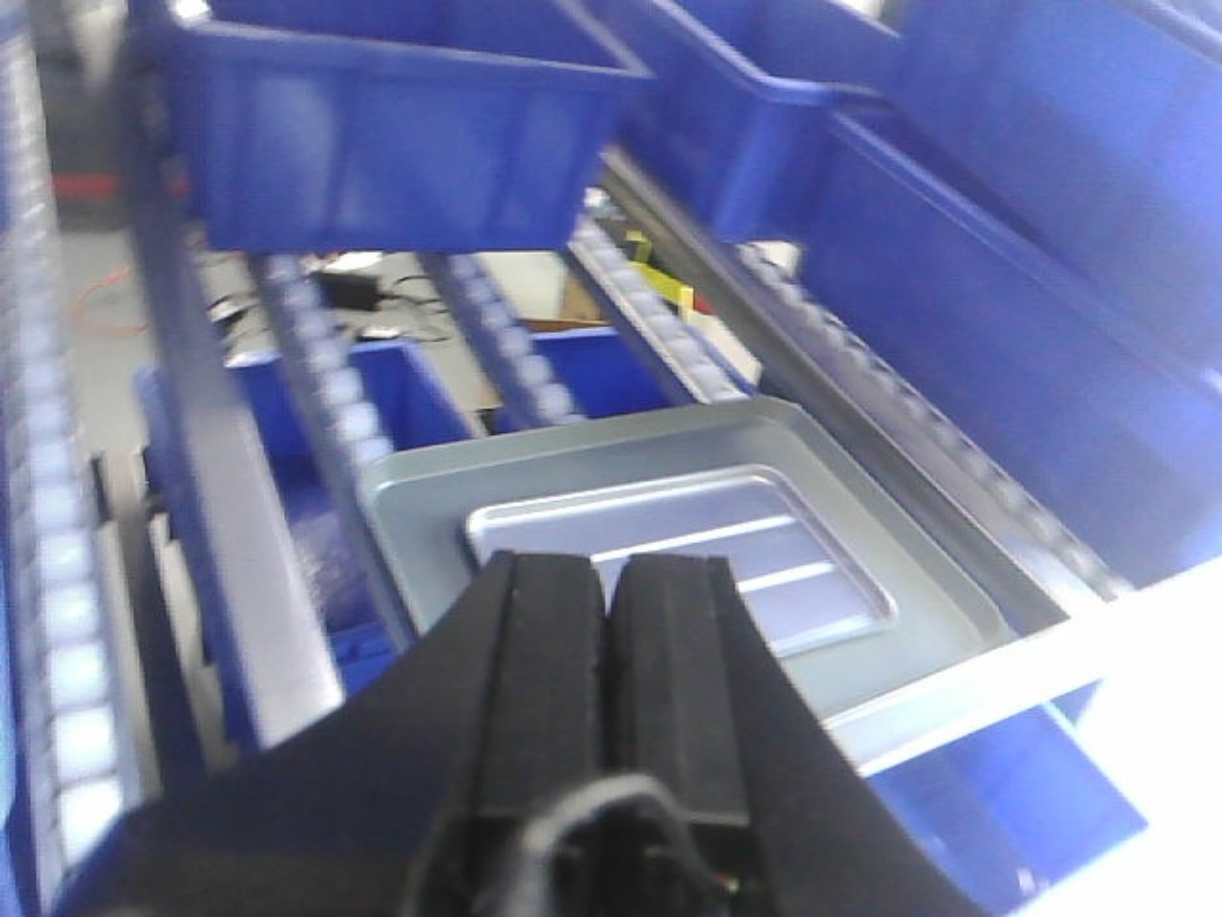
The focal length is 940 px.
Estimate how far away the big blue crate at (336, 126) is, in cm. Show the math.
Real span ~ 33.3 cm
Edges: (172, 126), (611, 126)
Span in pixels = 611 - 172 = 439 px
Distance = focal length * real span / span in pixels = 940 * 33.3 / 439 = 71.3 cm
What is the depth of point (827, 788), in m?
0.076
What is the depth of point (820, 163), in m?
0.879
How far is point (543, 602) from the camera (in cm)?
10.5
